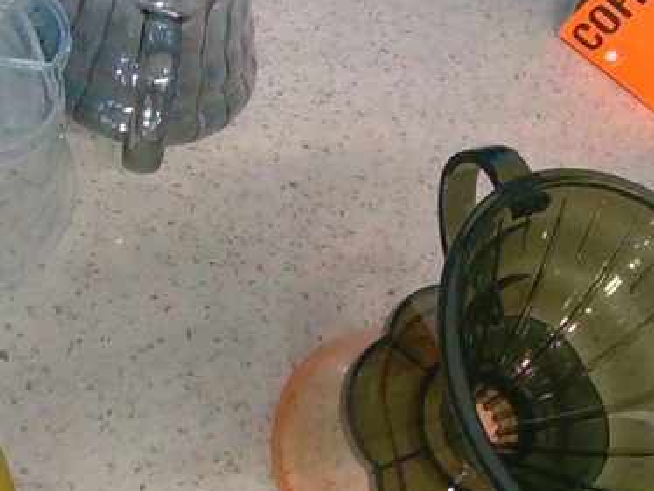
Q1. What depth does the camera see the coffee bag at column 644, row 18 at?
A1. The distance from the camera to the coffee bag at column 644, row 18 is 0.443m.

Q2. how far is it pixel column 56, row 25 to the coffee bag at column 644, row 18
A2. The actual distance between pixel column 56, row 25 and the coffee bag at column 644, row 18 is close to 0.381m.

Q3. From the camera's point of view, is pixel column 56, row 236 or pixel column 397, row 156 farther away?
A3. From the camera's viewpoint, the farther of pixel column 397, row 156 and pixel column 56, row 236 is pixel column 397, row 156.

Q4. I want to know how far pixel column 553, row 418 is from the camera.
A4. The z-distance from the camera to pixel column 553, row 418 is 0.219m.

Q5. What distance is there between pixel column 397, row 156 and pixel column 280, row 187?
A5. Pixel column 397, row 156 and pixel column 280, row 187 are 0.076m apart.

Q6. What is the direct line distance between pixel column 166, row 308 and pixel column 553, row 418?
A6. Straight-line distance, pixel column 166, row 308 to pixel column 553, row 418: 0.166m.

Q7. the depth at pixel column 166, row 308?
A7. The camera sees pixel column 166, row 308 at a depth of 0.298m.

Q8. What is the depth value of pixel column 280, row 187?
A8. The picture puts pixel column 280, row 187 at a depth of 0.347m.

